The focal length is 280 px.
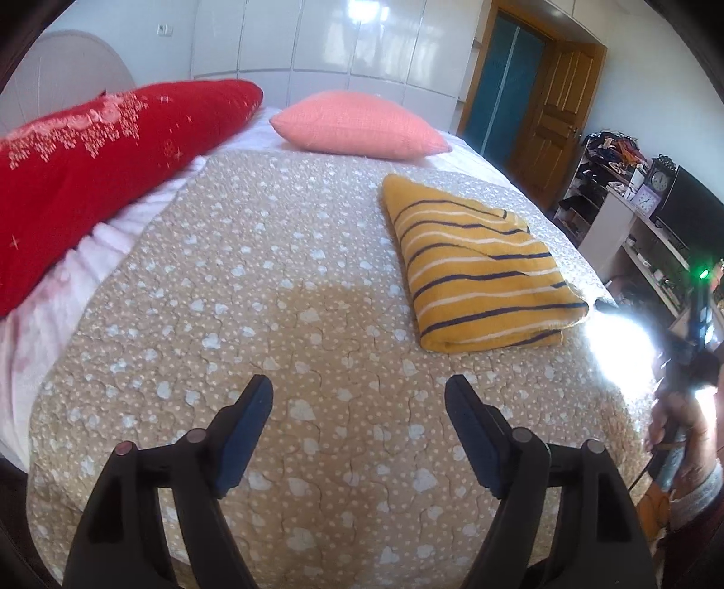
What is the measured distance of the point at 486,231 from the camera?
29.2cm

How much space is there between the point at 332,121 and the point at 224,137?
33.2cm

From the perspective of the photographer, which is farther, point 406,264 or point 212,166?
point 212,166

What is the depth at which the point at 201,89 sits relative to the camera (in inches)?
17.77

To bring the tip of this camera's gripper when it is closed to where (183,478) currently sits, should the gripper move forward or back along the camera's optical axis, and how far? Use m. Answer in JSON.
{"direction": "back", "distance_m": 0.080}

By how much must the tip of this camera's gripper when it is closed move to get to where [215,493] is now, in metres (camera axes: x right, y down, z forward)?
(-0.036, 0.013, -0.079)

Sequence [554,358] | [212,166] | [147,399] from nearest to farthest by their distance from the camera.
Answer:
[147,399] < [554,358] < [212,166]

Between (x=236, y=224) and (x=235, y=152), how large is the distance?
1.011ft

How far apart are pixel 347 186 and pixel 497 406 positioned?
43.3 centimetres

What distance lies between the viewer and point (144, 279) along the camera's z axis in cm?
24.4

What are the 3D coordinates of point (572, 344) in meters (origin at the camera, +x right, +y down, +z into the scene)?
(0.286, 0.054, 0.288)

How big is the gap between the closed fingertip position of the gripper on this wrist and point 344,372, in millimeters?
94

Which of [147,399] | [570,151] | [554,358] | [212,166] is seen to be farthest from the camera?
[570,151]

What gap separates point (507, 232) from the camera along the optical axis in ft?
0.992

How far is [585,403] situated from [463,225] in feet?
0.854

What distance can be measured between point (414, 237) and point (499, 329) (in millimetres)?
140

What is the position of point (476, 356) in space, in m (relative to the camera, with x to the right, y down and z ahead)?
(0.115, 0.052, 0.252)

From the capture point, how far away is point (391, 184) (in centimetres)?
40.5

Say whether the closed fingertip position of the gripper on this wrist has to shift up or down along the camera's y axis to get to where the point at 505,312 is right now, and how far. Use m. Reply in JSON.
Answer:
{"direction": "up", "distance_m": 0.026}

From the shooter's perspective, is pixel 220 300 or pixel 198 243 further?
pixel 198 243

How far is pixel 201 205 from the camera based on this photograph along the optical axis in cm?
36.6

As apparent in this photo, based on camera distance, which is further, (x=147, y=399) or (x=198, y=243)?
(x=198, y=243)

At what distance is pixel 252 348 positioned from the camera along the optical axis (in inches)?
8.72

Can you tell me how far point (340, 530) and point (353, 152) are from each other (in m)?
0.675

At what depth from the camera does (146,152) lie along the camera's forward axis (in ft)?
1.035

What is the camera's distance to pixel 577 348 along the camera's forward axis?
28.4cm

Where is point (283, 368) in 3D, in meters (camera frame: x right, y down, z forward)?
(-0.061, 0.052, 0.214)
